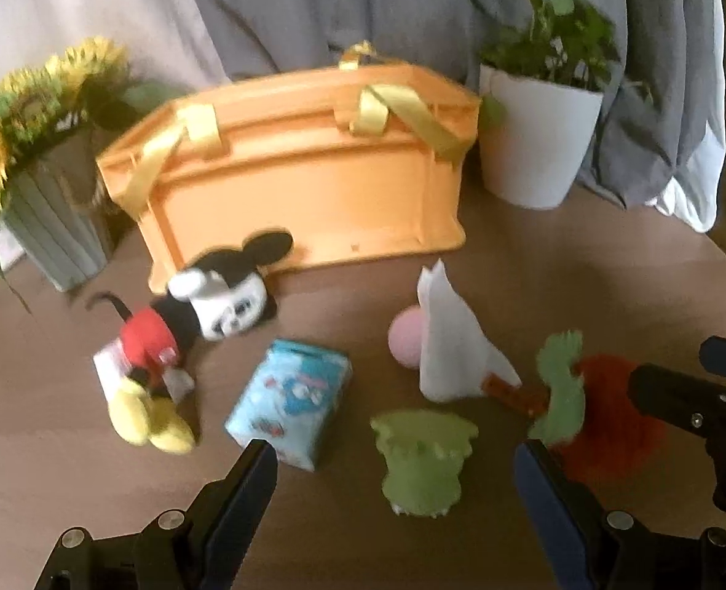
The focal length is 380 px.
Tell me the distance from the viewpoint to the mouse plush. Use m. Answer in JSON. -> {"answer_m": 0.197}
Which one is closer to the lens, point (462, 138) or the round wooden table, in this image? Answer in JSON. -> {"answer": null}
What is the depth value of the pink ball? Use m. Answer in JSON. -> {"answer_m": 0.221}
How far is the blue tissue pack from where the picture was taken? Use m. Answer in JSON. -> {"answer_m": 0.195}
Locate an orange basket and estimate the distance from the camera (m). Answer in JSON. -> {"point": [302, 186], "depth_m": 0.270}
